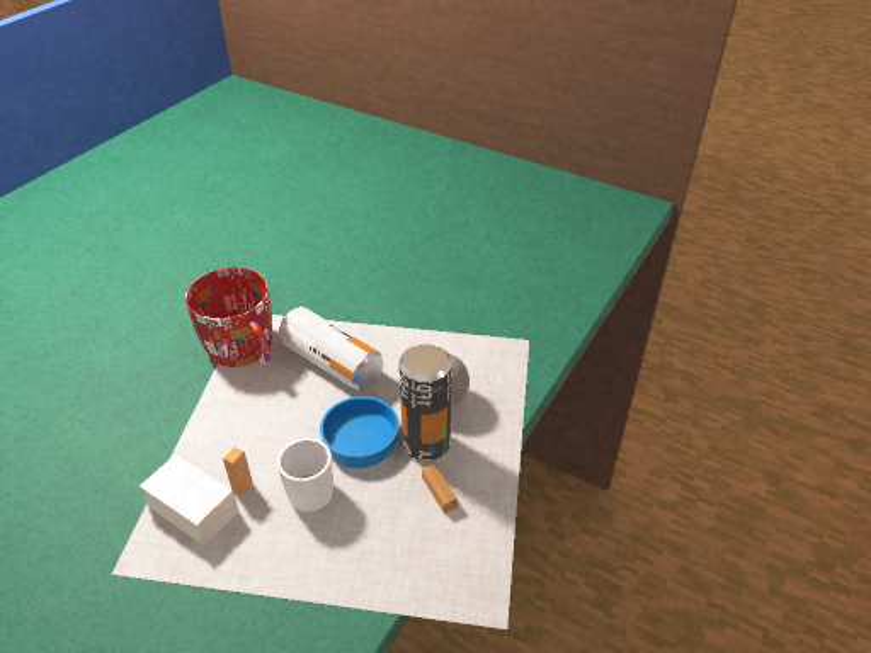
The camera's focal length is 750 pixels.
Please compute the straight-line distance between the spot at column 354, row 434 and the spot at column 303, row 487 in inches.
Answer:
4.6 inches.
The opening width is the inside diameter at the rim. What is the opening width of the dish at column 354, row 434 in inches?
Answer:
3.2 inches.
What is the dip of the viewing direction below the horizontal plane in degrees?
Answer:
42°.
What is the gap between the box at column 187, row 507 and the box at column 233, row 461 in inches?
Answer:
0.6 inches.
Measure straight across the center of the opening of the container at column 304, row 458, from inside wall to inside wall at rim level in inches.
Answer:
1.9 inches.
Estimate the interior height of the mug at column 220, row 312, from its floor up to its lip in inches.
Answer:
3.2 inches.
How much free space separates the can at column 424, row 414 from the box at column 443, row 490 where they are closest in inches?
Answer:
0.5 inches.
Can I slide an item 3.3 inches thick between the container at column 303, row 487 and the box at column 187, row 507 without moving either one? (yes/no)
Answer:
No.
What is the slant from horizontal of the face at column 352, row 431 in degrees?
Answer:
0°.
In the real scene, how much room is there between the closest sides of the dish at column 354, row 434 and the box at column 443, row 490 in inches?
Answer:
1.7 inches.
